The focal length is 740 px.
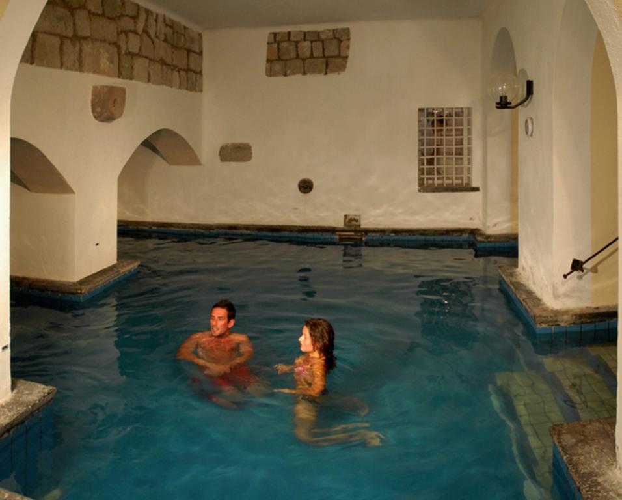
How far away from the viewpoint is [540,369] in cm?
543

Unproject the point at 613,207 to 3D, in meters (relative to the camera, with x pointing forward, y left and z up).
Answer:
(6.18, -2.54, 0.36)

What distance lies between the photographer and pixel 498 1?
970 centimetres

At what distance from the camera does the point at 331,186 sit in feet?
40.0

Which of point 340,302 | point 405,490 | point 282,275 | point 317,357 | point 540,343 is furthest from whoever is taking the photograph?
point 282,275

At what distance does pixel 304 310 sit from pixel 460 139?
19.0 ft

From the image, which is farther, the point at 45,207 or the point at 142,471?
the point at 45,207

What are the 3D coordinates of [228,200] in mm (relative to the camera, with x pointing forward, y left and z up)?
(12602, 1408, 840)

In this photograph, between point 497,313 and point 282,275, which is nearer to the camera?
point 497,313

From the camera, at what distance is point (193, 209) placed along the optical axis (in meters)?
12.7

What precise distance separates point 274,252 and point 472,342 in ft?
16.0

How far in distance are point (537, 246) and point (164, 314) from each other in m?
3.61

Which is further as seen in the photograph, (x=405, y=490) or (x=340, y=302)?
(x=340, y=302)

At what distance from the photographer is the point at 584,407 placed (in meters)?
4.65

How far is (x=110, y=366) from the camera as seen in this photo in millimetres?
5570

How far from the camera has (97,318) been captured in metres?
6.95

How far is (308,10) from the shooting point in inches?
425

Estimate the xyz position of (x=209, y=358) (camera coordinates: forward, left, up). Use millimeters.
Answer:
(5547, 767, -815)

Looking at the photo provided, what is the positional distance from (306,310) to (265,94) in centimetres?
603

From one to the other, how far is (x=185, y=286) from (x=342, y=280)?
5.92ft

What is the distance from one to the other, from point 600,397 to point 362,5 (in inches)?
289

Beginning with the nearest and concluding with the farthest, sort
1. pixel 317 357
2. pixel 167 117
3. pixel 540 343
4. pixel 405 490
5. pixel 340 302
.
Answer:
pixel 405 490
pixel 317 357
pixel 540 343
pixel 340 302
pixel 167 117

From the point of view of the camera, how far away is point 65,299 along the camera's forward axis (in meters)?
7.66
